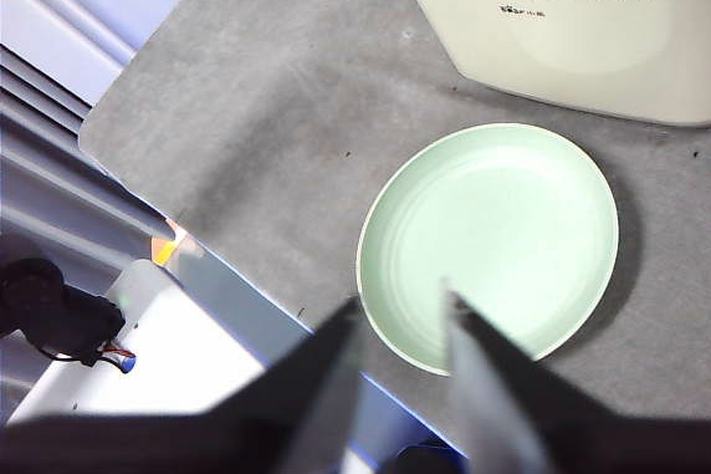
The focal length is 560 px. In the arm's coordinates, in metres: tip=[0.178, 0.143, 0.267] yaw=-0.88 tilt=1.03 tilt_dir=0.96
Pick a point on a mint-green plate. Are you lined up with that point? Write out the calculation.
Mint-green plate: at (501, 212)
Where the gripper would land if lowered straight down: (580, 472)
Error right in the image ≈ -0.027 m
Error up in the image ≈ 0.179 m
Image right, in the arm's axes = (cos(yaw), sin(yaw)) = (cos(-0.88), sin(-0.88)) = (0.637, -0.771)
Image up, in the arm's axes = (-sin(yaw), cos(yaw)) = (0.771, 0.637)
Move = error right × image right + error up × image up = -0.027 × (0.637, -0.771) + 0.179 × (0.771, 0.637) = (0.121, 0.135) m
Goal = tip + move = (0.178, 0.143) + (0.121, 0.135) = (0.299, 0.278) m
Length of the move = √(0.121² + 0.135²) = 0.181 m
Lined up (within 0.02 m)? 0.181 ≥ 0.02, so no
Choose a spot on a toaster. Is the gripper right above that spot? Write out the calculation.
Toaster: at (639, 10)
Where the gripper would land if lowered straight down: (580, 472)
Error right in the image ≈ 0.087 m
Error up in the image ≈ 0.204 m
Image right, in the arm's axes = (cos(yaw), sin(yaw)) = (cos(-0.88), sin(-0.88)) = (0.637, -0.771)
Image up, in the arm's axes = (-sin(yaw), cos(yaw)) = (0.771, 0.637)
Move = error right × image right + error up × image up = 0.087 × (0.637, -0.771) + 0.204 × (0.771, 0.637) = (0.213, 0.063) m
Goal = tip + move = (0.178, 0.143) + (0.213, 0.063) = (0.391, 0.206) m
Length of the move = √(0.213² + 0.063²) = 0.222 m
Lined up (within 0.02 m)? 0.222 ≥ 0.02, so no
